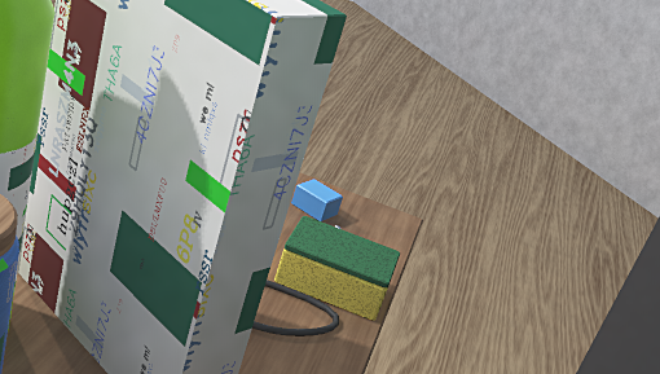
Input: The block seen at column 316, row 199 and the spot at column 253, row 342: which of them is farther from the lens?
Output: the block seen at column 316, row 199
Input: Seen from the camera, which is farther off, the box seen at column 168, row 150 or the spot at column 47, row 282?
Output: the spot at column 47, row 282
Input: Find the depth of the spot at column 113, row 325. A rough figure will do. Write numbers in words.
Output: fifty-eight centimetres
